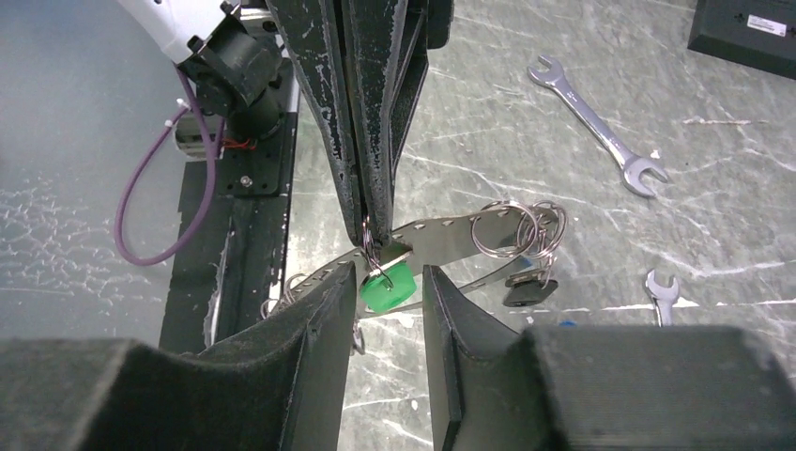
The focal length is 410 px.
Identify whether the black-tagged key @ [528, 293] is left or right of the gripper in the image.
right
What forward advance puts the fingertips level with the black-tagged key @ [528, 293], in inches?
5.1
